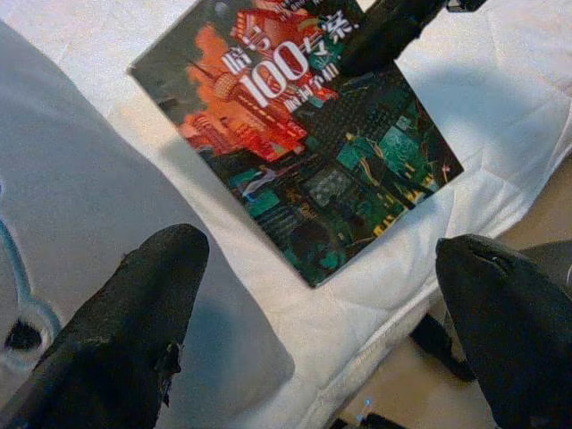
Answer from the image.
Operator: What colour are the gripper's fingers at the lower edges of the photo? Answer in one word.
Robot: Black
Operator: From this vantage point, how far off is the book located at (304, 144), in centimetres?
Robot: 26.1 centimetres
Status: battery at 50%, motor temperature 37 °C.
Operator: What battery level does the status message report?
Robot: The battery level is 50%.
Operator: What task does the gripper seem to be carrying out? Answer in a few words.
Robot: Picking up or placing a book
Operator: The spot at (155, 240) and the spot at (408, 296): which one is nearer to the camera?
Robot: the spot at (155, 240)
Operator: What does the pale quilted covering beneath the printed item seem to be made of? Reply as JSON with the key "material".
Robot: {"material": "fabric"}
